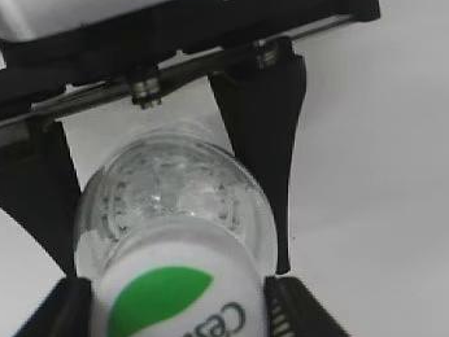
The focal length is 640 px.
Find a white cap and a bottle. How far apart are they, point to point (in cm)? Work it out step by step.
White cap: at (178, 316), depth ≈ 10.1 cm
Bottle: at (178, 243), depth ≈ 10.2 cm
Difference across the image ≈ 1.2 cm
Depth difference = 10.2 - 10.1 = 0.1 cm
Distance = sqrt(difference across the image^2 + depth difference^2) = sqrt(1.2^2 + 0.1^2) = 1.2 cm
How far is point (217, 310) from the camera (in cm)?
10.0
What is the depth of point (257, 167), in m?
0.194
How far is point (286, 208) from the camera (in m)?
0.201
